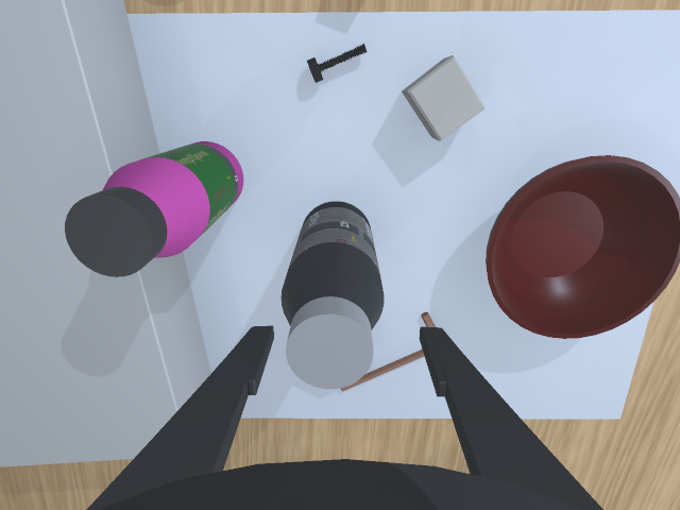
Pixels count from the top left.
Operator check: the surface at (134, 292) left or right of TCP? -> left
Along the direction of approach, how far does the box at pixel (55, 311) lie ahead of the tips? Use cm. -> 7.6
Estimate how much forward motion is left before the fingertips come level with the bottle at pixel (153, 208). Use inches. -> 1.0
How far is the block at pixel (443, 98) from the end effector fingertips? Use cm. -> 13.8
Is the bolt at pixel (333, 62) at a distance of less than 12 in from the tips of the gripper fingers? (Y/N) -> Y
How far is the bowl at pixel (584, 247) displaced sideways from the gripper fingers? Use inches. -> right by 5.8
